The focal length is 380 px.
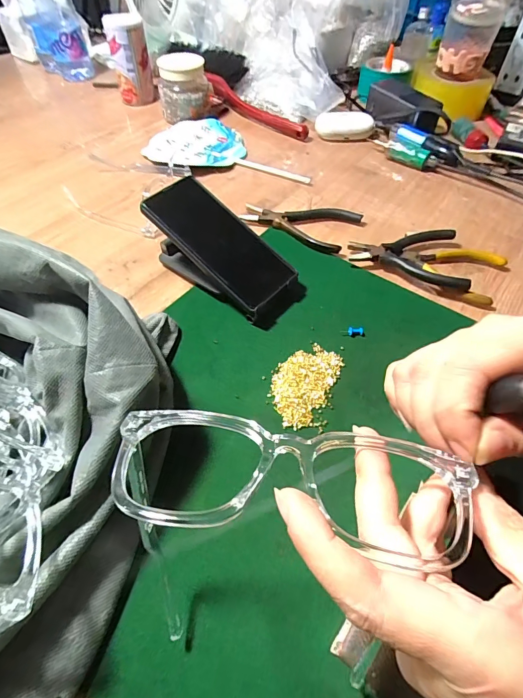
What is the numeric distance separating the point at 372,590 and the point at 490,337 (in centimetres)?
11.2

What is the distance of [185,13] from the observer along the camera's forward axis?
0.76m

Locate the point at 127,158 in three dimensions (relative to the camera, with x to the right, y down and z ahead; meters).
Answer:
(-0.204, -0.290, 0.579)

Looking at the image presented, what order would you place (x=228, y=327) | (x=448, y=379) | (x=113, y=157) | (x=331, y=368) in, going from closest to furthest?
(x=448, y=379) → (x=331, y=368) → (x=228, y=327) → (x=113, y=157)

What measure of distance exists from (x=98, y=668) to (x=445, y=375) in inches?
10.06

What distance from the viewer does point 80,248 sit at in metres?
0.45

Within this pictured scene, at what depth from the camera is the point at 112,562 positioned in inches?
9.41

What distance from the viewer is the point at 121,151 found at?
596mm

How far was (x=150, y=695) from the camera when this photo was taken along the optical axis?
21.7cm

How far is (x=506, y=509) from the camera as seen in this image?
0.15 meters

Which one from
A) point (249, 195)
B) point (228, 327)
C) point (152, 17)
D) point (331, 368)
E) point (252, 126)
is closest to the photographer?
point (331, 368)

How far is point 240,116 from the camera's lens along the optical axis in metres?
0.68

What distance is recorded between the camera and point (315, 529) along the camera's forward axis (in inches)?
4.80

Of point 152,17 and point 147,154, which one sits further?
point 152,17

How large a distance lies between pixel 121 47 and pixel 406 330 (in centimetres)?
66.7

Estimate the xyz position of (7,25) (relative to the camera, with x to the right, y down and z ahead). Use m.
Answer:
(-0.547, -0.697, 0.818)

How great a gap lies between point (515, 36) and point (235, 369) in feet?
2.52

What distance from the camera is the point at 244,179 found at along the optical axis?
0.55 metres

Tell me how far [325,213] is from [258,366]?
0.24 m

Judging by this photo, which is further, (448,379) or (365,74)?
(365,74)

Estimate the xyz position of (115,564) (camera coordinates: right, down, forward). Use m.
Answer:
(-0.092, 0.136, 0.240)

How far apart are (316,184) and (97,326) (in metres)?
0.41

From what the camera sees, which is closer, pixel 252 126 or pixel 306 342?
pixel 306 342
